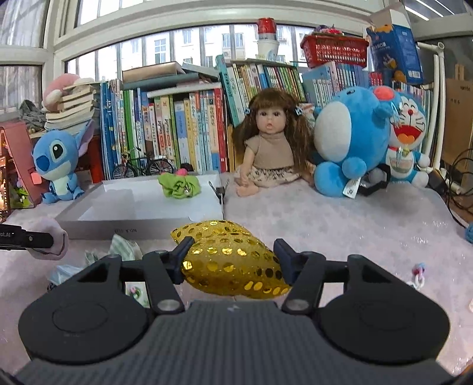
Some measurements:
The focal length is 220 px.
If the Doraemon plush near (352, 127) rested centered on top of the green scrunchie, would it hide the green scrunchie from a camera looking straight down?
yes
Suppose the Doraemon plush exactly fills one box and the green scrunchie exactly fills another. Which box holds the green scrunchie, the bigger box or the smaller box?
the smaller box
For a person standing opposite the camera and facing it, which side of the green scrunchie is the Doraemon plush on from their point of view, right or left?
left
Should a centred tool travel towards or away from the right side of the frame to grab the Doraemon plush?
towards
